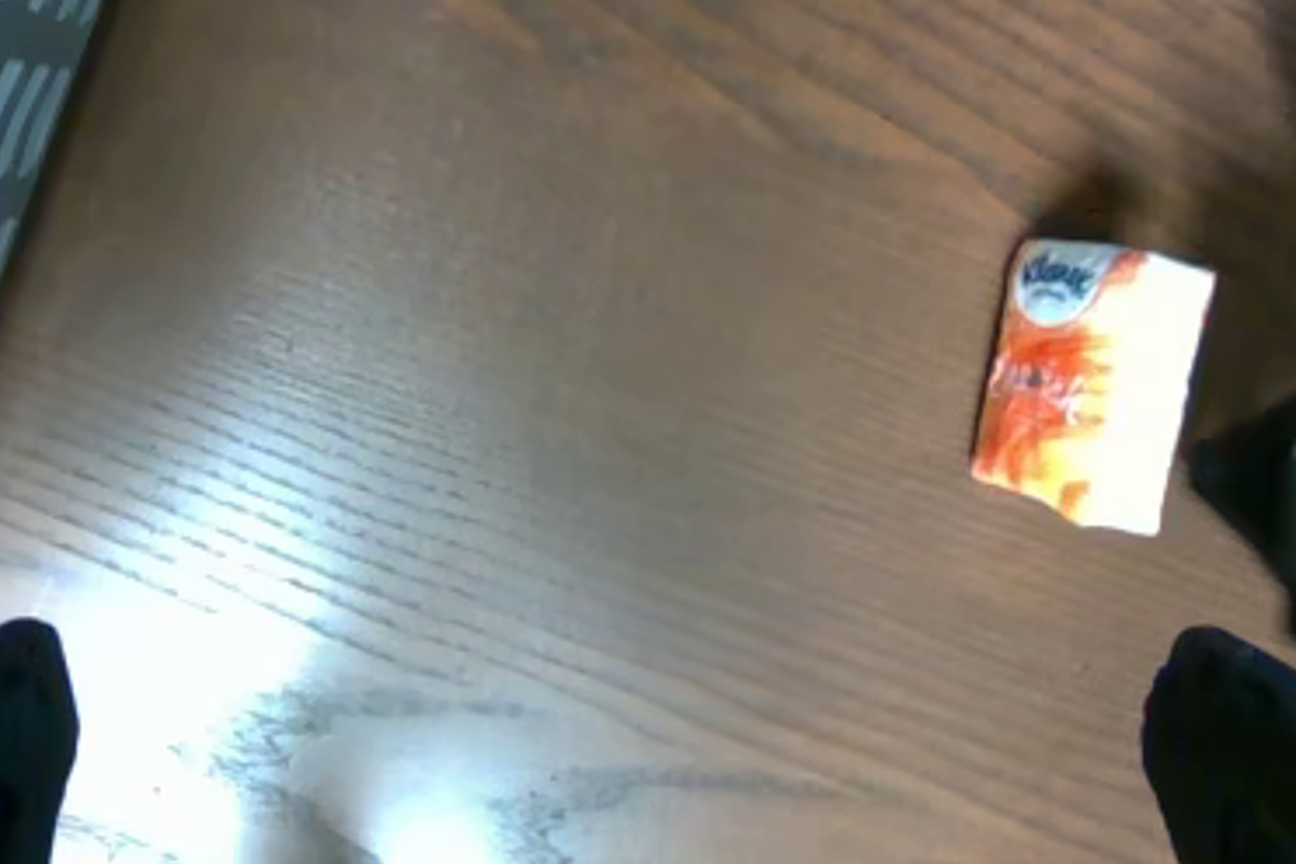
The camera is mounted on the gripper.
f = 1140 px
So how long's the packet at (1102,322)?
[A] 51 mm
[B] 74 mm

[B]

